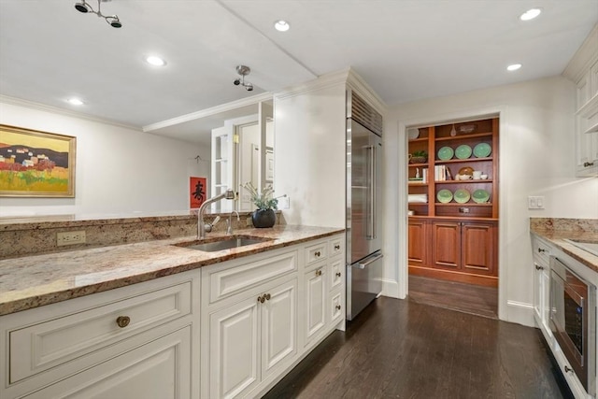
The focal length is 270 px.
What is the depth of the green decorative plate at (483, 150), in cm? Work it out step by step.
Edges: (472, 150), (492, 150)
Physical size ≈ 27.1 cm
Apparent size = 492 - 472 = 20 px
Distance from the camera = focal length * physical size / apparent size = 270 * 27.1 / 20 = 365.9 cm
